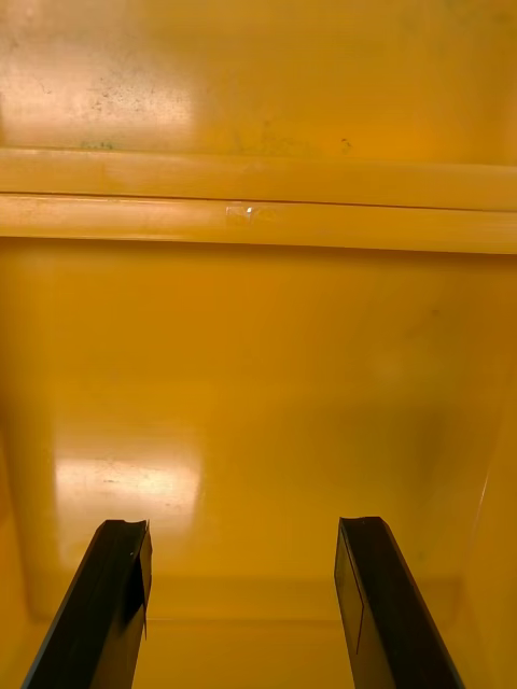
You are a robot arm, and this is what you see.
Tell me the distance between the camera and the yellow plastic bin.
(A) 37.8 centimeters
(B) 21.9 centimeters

(B)

